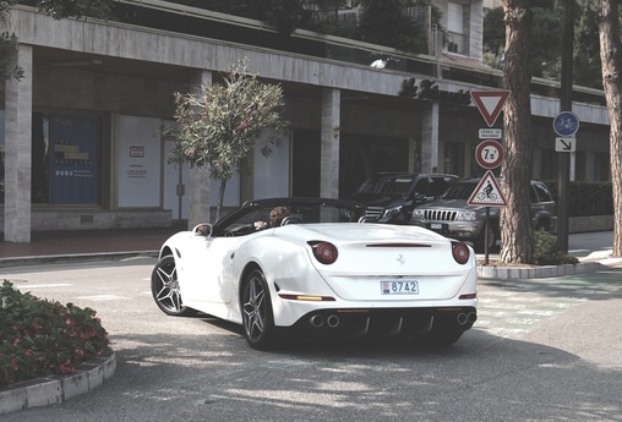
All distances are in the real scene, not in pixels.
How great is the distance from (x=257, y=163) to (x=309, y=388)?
1026 inches

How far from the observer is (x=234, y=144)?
20588mm

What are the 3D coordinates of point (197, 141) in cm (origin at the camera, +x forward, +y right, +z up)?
(2071, -231, 142)

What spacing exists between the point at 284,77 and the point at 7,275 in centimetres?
1372

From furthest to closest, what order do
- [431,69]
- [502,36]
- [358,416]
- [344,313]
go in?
1. [502,36]
2. [431,69]
3. [344,313]
4. [358,416]

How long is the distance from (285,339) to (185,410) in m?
2.36

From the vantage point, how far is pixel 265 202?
10.2 m

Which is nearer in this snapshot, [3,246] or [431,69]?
[3,246]

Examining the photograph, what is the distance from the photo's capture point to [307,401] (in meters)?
6.75

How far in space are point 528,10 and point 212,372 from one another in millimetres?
12040

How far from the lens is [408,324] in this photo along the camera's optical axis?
332 inches

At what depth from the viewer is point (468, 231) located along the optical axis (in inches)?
852

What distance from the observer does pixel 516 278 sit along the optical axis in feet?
55.0

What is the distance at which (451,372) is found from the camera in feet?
26.1

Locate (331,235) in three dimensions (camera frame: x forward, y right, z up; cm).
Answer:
(861, 17, -21)

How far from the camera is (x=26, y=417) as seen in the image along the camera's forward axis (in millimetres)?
6162

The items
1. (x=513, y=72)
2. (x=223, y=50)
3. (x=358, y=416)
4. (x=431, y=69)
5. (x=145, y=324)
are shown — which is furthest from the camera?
(x=431, y=69)

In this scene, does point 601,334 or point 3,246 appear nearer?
point 601,334

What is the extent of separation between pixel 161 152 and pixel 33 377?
2327 centimetres

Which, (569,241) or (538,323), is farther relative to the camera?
(569,241)

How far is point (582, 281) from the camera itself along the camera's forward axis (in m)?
16.4

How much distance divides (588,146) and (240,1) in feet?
81.4

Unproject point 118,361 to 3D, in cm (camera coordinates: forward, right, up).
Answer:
(809, -154, -120)
